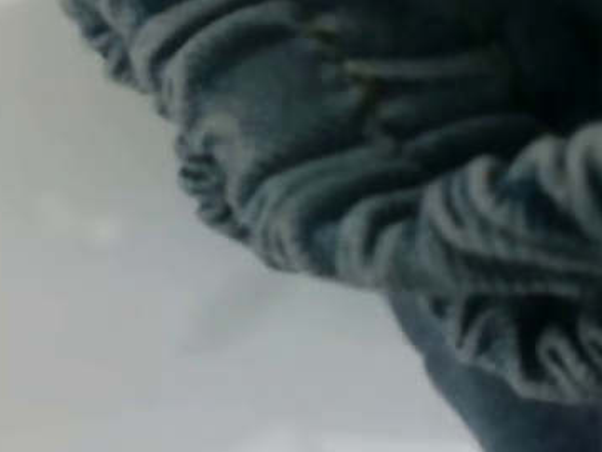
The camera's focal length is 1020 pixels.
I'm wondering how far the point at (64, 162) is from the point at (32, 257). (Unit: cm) 2.4
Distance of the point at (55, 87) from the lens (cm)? 25.0
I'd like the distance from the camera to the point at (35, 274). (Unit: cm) 24.6
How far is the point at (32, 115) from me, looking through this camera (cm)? 24.8
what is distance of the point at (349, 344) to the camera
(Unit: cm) 26.9
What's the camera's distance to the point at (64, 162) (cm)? 25.0
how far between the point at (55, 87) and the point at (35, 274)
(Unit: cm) 4.6
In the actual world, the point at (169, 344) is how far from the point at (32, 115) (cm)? 6.5
